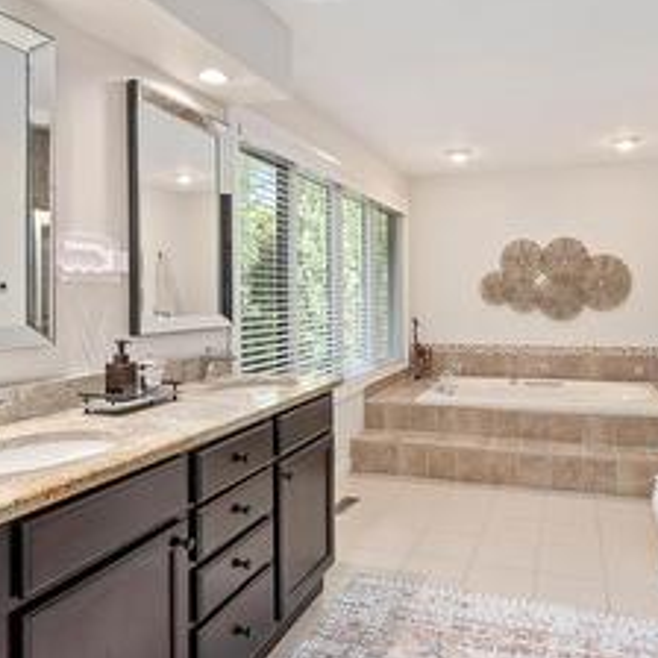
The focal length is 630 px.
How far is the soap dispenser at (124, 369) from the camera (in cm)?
204.7
